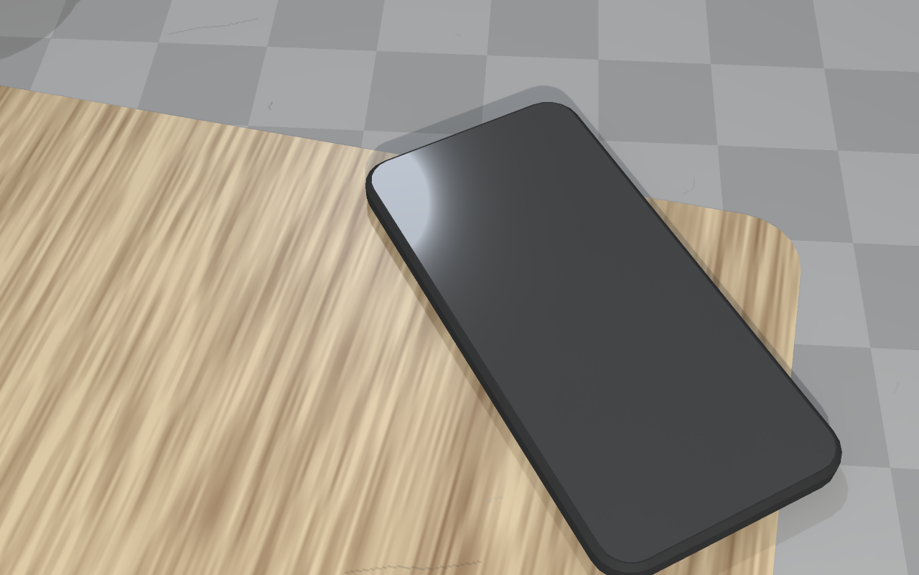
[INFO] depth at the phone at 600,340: 326 mm.
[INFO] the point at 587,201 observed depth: 356 mm.
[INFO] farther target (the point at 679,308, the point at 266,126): The point at 266,126.
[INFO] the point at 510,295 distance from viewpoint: 336 mm.
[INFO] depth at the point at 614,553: 289 mm.
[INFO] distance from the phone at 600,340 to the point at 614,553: 62 mm.
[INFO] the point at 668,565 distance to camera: 293 mm.
